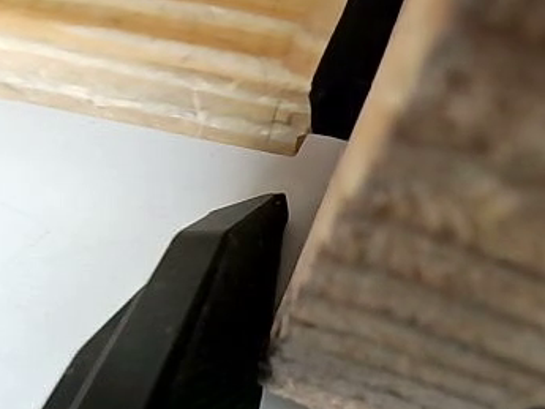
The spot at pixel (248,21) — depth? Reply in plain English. I'd say 0.070 metres.
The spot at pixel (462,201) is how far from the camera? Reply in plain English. Estimated at 0.045 metres.
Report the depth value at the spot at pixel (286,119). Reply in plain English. Around 0.077 metres.
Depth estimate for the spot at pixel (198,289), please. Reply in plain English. I'd estimate 0.065 metres.
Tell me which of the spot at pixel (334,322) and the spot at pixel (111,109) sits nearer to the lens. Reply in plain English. That would be the spot at pixel (334,322).
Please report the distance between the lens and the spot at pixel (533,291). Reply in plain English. Looks like 0.050 metres.
